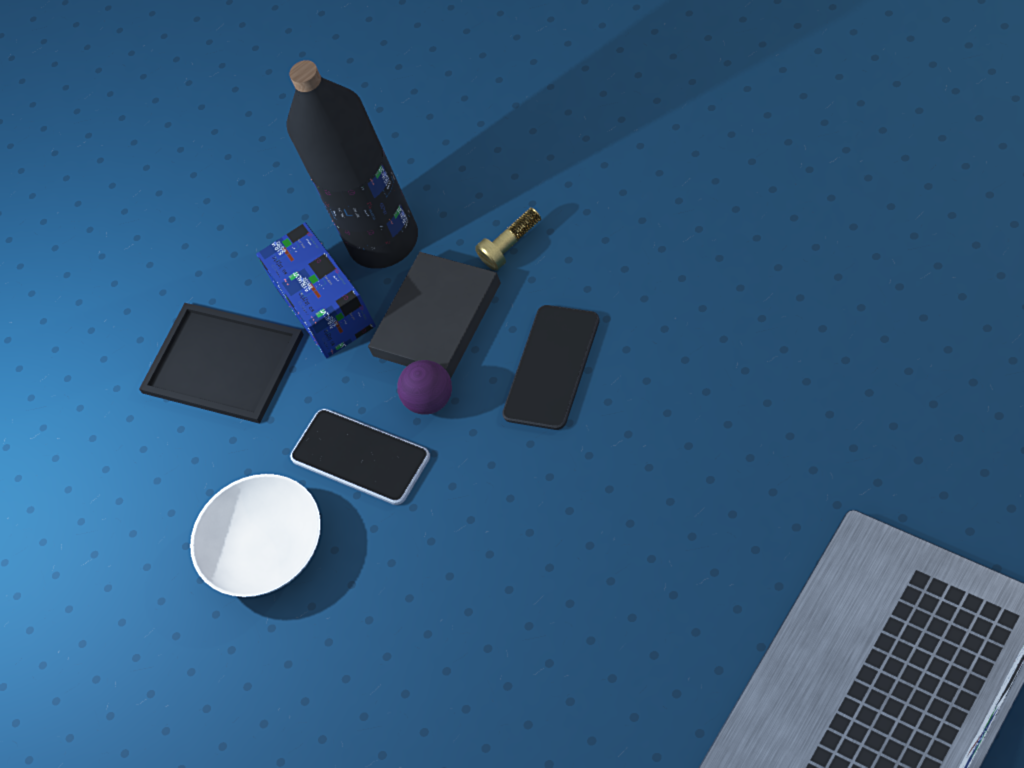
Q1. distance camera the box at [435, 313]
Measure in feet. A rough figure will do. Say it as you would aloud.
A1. Seven feet.

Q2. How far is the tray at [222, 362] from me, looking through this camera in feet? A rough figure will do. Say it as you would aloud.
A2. Eight feet.

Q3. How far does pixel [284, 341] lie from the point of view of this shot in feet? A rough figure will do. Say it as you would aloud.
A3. Eight feet.

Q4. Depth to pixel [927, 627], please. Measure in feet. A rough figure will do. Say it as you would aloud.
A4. Six feet.

